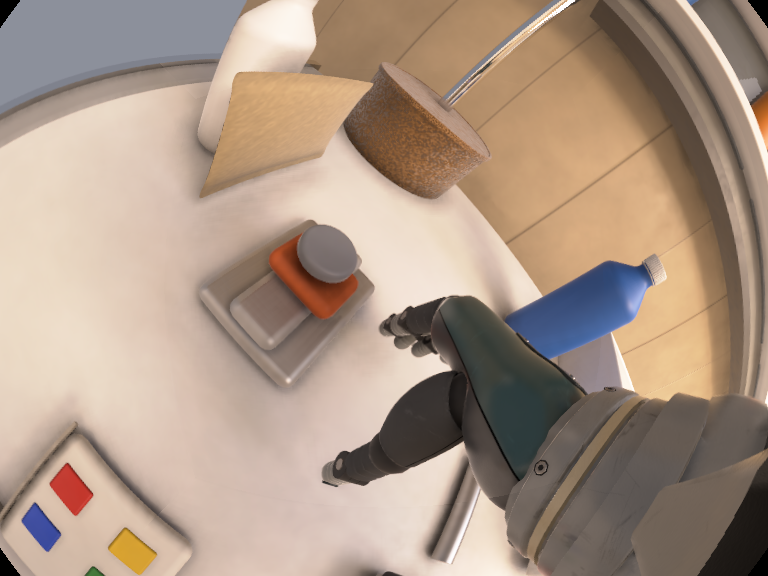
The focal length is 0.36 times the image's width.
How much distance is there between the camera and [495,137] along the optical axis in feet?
2.025

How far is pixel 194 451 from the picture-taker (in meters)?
0.128

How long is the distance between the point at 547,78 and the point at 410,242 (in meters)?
0.588

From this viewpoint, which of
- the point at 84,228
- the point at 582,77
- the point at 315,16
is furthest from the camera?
the point at 315,16

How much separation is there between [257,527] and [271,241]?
0.735 ft

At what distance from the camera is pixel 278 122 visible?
0.186m

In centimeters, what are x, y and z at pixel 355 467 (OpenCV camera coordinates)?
(-1.4, 8.6, 11.5)

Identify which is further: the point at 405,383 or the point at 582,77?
the point at 582,77

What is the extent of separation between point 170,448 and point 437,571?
0.258 m

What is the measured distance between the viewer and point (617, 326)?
0.300m

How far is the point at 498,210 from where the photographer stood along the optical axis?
72.1 cm

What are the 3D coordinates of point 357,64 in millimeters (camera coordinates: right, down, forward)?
(-79, -667, 645)

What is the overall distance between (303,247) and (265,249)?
0.065 meters

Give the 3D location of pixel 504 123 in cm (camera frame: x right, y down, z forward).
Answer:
(30.9, -42.2, 58.6)

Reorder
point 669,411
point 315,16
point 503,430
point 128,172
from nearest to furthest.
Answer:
point 669,411, point 503,430, point 128,172, point 315,16

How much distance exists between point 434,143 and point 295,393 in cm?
36.7

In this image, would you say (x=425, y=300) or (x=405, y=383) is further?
(x=425, y=300)

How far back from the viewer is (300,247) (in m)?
0.173

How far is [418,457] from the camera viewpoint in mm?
95

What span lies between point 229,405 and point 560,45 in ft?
2.918

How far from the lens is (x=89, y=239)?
0.128 metres

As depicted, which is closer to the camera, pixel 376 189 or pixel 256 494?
pixel 256 494

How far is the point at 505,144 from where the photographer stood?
0.615 metres
